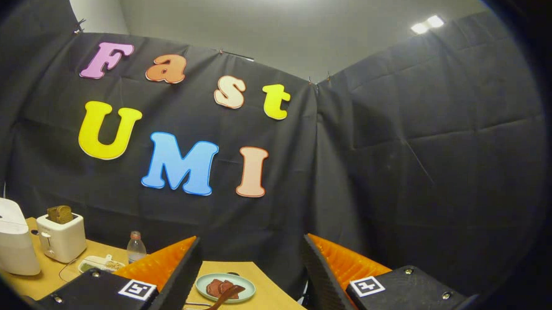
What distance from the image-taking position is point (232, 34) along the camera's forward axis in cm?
212.8

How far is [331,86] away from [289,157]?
74.6cm

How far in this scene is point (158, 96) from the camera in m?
0.87

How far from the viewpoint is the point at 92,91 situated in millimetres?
658

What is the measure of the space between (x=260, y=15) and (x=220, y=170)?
2.10 meters

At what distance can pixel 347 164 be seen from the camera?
1.03 m

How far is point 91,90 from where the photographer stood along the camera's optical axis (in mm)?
653

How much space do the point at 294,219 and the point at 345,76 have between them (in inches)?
45.74

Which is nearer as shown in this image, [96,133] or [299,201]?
[96,133]

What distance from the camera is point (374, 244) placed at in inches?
27.97

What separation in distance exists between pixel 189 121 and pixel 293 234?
87.2 cm

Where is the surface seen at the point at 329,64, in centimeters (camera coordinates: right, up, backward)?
(76.1, 137.0, -239.6)

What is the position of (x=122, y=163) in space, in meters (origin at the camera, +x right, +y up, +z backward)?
(-0.705, -0.044, -0.722)

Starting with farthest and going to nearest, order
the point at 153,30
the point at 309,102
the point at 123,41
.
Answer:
the point at 153,30, the point at 309,102, the point at 123,41

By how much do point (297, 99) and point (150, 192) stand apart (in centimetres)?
113.3

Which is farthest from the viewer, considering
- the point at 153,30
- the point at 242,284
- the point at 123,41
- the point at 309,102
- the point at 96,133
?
the point at 153,30

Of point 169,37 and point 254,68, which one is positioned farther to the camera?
point 169,37

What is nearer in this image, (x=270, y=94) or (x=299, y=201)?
(x=299, y=201)

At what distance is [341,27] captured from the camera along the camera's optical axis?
5.862 ft

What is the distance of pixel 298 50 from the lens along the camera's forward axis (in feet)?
7.59

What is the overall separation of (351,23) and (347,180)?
2047mm

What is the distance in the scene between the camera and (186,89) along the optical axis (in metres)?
0.96

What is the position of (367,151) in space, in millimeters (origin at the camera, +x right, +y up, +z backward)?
(470, 17, -944)
